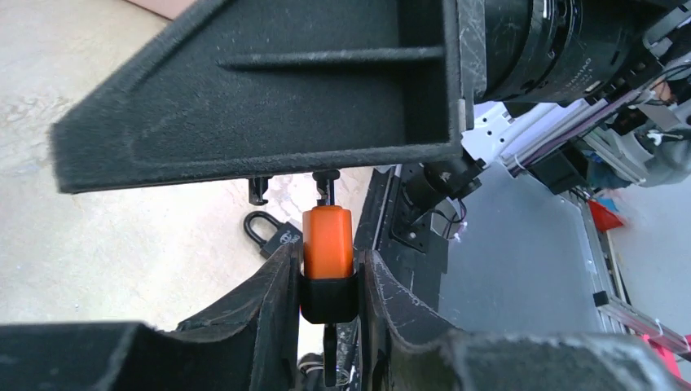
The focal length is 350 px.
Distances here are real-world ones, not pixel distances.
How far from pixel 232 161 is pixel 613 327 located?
2.896ft

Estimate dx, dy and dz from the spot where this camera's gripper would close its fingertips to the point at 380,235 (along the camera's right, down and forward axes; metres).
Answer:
(0.052, 0.034, 0.381)

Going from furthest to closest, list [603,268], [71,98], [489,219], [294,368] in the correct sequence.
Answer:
[603,268]
[489,219]
[71,98]
[294,368]

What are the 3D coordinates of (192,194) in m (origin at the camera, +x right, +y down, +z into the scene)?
(-0.188, -0.003, 0.418)

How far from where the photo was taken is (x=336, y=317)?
0.13 metres

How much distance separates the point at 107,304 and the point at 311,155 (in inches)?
13.43

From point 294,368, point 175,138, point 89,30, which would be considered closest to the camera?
point 175,138

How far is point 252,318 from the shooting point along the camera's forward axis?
0.07 m

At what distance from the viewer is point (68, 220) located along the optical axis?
34.1 cm

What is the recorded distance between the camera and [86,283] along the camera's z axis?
322 millimetres

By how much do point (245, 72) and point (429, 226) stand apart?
20.85 inches

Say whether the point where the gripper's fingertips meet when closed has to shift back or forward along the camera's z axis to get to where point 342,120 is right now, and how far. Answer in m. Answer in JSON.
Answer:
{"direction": "back", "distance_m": 0.062}

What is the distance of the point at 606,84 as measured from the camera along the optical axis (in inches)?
7.17

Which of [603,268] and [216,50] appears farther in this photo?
[603,268]

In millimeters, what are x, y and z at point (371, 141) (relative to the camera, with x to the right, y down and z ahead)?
(5, -14, 90)

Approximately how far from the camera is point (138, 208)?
37.9 centimetres

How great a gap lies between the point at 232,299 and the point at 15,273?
0.34 metres

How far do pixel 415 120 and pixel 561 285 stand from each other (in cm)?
74.9

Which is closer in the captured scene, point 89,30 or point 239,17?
point 239,17

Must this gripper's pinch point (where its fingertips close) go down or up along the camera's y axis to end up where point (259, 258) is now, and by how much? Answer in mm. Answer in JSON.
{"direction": "down", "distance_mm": 49}

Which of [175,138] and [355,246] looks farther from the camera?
[355,246]

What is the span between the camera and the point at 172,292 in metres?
0.35

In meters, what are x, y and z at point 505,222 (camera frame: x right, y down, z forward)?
(0.313, 0.052, 0.706)

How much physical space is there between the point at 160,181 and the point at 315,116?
0.04 m

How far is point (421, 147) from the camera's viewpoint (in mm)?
82

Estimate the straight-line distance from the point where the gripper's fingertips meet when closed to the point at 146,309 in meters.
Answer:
0.28

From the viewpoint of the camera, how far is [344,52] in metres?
0.08
